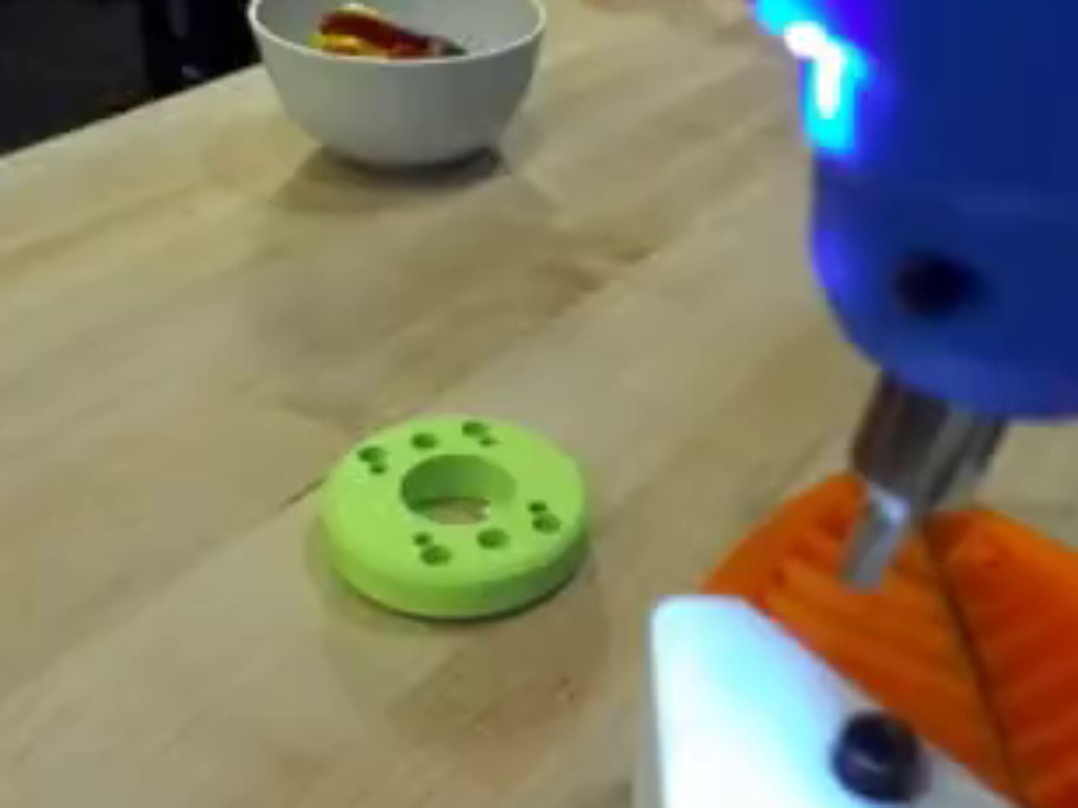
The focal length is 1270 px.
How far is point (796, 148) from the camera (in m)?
0.725
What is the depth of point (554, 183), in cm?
67.2
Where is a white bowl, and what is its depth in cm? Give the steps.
Position in the image: (386, 110)
Edge pixels: (264, 66), (533, 66)
Size in the image = 533 - 264 = 269 px
Actual size ≈ 13.1 cm
Distance = focal length × actual size / size in the image = 1270 × 13.1 / 269 = 61.8 cm
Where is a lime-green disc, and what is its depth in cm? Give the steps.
Position in the image: (449, 494)
Edge pixels: (323, 517), (586, 517)
Size in the image = 586 - 323 = 263 px
Actual size ≈ 8.5 cm
Distance = focal length × actual size / size in the image = 1270 × 8.5 / 263 = 41.0 cm
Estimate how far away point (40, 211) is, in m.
0.614
